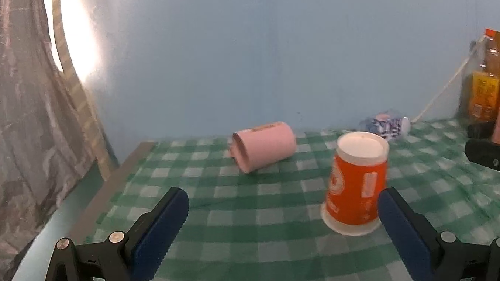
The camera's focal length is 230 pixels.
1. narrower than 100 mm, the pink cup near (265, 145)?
Yes.
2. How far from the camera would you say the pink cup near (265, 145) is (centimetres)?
37.0
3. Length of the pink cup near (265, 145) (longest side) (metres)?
0.127
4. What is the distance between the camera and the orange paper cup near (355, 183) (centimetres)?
23.1
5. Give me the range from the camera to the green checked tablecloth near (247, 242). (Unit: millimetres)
250
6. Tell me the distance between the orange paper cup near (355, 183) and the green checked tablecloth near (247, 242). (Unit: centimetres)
15.0
